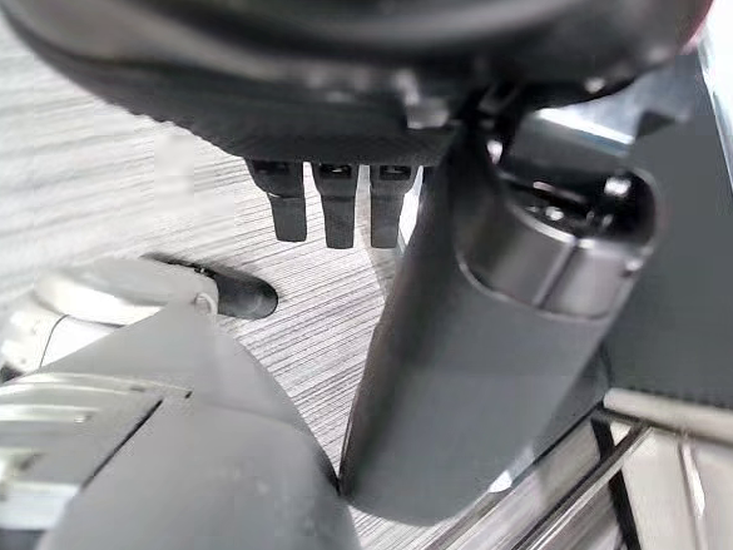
[INFO] farther target (the spot at pixel (x=273, y=504), the spot at pixel (x=197, y=120)): The spot at pixel (x=273, y=504)
[INFO] the spot at pixel (x=297, y=313) z distance from camera: 621 millimeters
[INFO] the spot at pixel (x=649, y=400) to the spot at pixel (x=297, y=313) dist: 630 millimeters
[INFO] measured depth of the spot at pixel (x=649, y=400): 650 millimeters
[INFO] the spot at pixel (x=178, y=424) depth (from camera): 116 millimeters
[INFO] distance from camera to the spot at pixel (x=426, y=500): 93 millimeters
